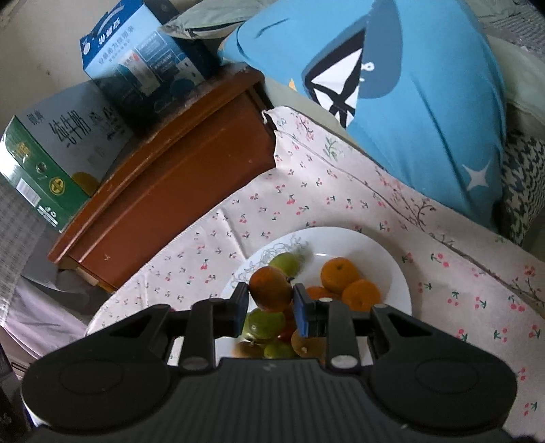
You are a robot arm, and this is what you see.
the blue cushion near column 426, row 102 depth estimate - 10.0 centimetres
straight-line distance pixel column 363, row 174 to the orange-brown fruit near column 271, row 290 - 15.3 centimetres
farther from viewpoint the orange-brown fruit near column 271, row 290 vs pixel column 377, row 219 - pixel column 377, row 219
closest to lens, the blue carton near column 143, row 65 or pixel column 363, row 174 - pixel column 363, row 174
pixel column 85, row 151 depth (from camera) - 35.2 centimetres
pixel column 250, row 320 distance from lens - 21.0 centimetres
